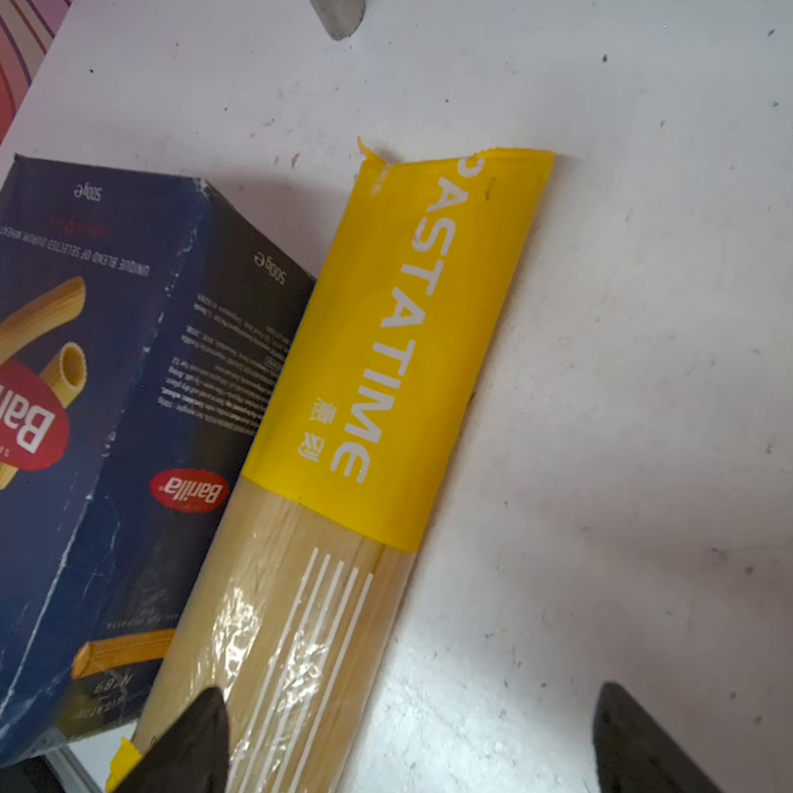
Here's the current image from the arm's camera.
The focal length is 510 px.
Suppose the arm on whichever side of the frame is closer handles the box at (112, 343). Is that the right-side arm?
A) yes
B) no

B) no

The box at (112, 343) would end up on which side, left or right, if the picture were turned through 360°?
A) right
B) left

B) left

